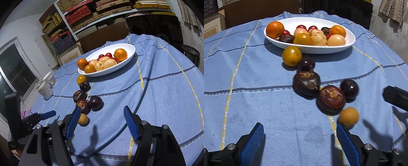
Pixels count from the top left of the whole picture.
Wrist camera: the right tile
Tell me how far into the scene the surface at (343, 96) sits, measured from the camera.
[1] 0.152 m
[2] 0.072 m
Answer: [1] 0.152 m
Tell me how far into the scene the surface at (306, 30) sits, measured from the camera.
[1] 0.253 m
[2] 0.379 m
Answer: [1] 0.253 m
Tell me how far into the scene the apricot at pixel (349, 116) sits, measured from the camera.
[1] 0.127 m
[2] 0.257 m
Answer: [1] 0.127 m
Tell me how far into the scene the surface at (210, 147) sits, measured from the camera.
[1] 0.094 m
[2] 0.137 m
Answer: [1] 0.094 m
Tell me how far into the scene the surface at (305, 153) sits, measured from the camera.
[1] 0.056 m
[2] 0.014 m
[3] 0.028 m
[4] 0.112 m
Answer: [4] 0.112 m
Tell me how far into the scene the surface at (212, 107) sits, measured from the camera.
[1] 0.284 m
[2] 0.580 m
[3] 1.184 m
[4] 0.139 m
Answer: [4] 0.139 m
